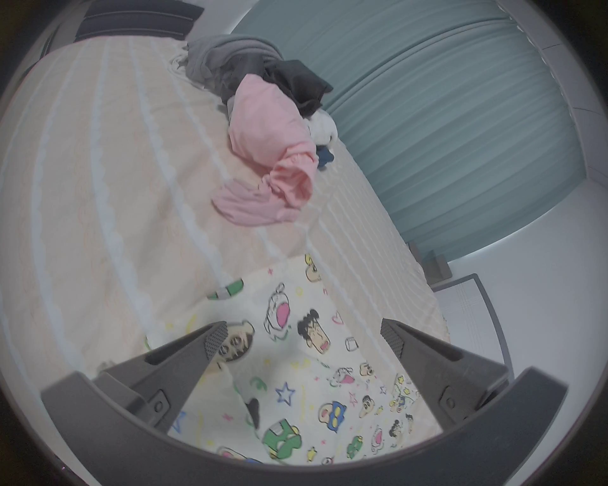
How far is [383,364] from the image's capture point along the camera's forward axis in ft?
0.96

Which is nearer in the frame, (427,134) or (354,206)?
(354,206)

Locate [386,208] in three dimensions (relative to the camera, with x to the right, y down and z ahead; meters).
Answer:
(0.723, -0.305, 1.327)

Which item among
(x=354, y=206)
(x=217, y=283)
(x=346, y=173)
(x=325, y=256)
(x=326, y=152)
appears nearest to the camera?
(x=217, y=283)

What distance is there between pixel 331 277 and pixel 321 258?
3.7cm

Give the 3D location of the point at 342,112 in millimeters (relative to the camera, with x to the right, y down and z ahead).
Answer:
(310, -1040, 1072)

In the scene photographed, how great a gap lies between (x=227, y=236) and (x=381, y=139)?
1379mm

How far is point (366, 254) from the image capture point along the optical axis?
1.479 feet

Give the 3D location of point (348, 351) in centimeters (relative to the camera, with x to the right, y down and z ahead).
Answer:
(6.9, 16.7, 21.9)

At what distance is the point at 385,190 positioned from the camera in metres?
1.25

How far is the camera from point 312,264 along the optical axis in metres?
0.23

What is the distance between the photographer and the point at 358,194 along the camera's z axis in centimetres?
67.1

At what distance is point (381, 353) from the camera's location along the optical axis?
0.30 metres

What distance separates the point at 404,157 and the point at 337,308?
1330mm

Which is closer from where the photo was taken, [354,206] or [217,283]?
[217,283]

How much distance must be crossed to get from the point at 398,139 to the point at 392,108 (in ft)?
0.81

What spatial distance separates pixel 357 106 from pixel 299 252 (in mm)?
1381

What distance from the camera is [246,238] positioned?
19.2 cm

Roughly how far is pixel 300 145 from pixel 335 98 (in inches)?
52.21

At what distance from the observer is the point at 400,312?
475mm

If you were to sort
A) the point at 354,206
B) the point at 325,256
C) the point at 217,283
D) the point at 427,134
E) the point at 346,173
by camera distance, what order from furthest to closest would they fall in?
the point at 427,134 → the point at 346,173 → the point at 354,206 → the point at 325,256 → the point at 217,283

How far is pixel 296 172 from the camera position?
0.21 meters
